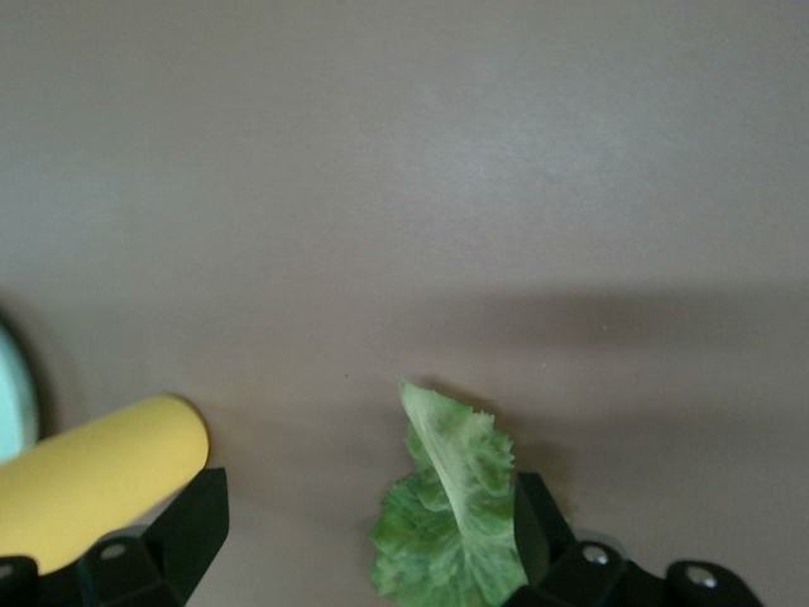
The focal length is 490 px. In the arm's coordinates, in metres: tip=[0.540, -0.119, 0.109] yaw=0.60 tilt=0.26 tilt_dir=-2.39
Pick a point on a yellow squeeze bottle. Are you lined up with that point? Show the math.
Yellow squeeze bottle: pixel (77, 487)
Going straight down, the gripper lands at: (429, 397)
Error right in the picture ≈ -0.172 m
Error up in the picture ≈ -0.043 m
Picture right, in the arm's axes = (cos(yaw), sin(yaw)) = (cos(0.60), sin(0.60)) = (0.825, 0.565)
Picture up, in the arm's axes = (-sin(yaw), cos(yaw)) = (-0.565, 0.825)
Move = error right · picture right + error up · picture up = -0.172 · (0.825, 0.565) + (-0.043) · (-0.565, 0.825) = (-0.118, -0.133) m
Target = tip + move = (0.540, -0.119) + (-0.118, -0.133) = (0.422, -0.252) m
Distance to move = √((-0.118)² + (-0.133)²) = 0.178 m
Lined up (within 0.02 m)? 0.178 ≥ 0.02, so no
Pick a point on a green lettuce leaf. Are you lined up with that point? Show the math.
Green lettuce leaf: pixel (443, 536)
Going straight down, the gripper lands at: (429, 397)
Error right in the picture ≈ 0.005 m
Error up in the picture ≈ -0.085 m
Picture right, in the arm's axes = (cos(yaw), sin(yaw)) = (cos(0.60), sin(0.60)) = (0.825, 0.565)
Picture up, in the arm's axes = (-sin(yaw), cos(yaw)) = (-0.565, 0.825)
Move = error right · picture right + error up · picture up = 0.005 · (0.825, 0.565) + (-0.085) · (-0.565, 0.825) = (0.052, -0.067) m
Target = tip + move = (0.540, -0.119) + (0.052, -0.067) = (0.592, -0.186) m
Distance to move = √(0.052² + (-0.067)²) = 0.085 m
Lined up (within 0.02 m)? 0.085 ≥ 0.02, so no
